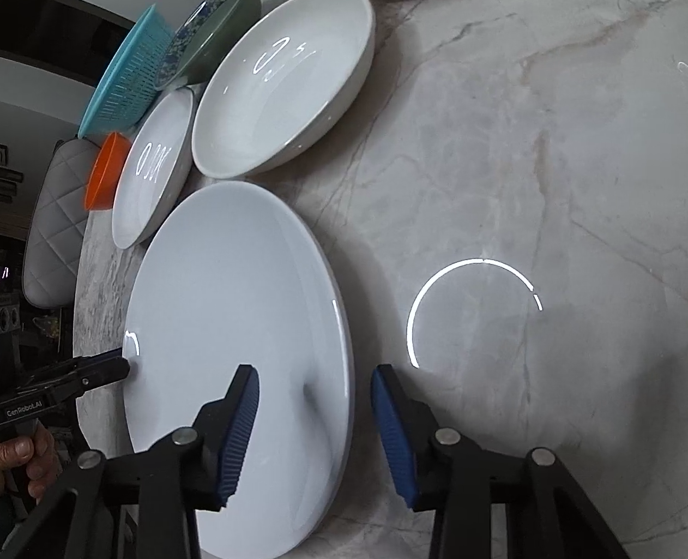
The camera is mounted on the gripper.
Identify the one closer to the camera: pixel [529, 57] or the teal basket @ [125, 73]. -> pixel [529, 57]
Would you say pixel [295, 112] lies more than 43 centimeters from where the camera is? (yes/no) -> no
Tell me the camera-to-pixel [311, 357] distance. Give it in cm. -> 13.3
